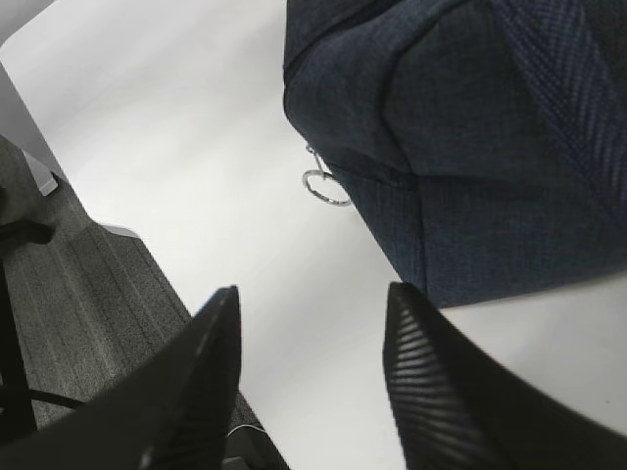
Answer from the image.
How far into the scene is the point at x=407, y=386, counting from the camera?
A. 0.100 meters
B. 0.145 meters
A
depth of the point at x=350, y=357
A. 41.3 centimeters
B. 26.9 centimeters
B
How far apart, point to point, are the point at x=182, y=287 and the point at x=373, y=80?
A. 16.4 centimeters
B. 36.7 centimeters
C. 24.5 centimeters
C
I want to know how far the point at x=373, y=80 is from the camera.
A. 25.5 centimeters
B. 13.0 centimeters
B
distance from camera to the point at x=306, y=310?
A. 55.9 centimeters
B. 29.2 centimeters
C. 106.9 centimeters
B
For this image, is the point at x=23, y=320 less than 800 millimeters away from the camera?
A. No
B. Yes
A
